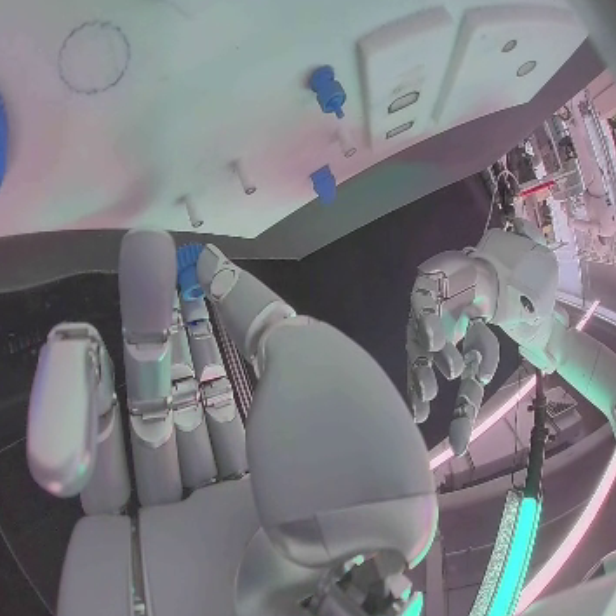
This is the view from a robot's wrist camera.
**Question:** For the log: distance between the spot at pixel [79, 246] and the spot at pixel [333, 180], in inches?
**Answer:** 9.2

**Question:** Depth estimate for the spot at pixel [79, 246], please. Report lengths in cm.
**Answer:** 11.4

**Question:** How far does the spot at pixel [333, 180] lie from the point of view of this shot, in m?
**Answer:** 0.237

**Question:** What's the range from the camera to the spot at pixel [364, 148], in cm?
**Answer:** 22.4

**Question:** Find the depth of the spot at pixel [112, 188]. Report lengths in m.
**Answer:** 0.098

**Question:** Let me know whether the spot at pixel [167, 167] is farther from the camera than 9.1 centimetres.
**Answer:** yes

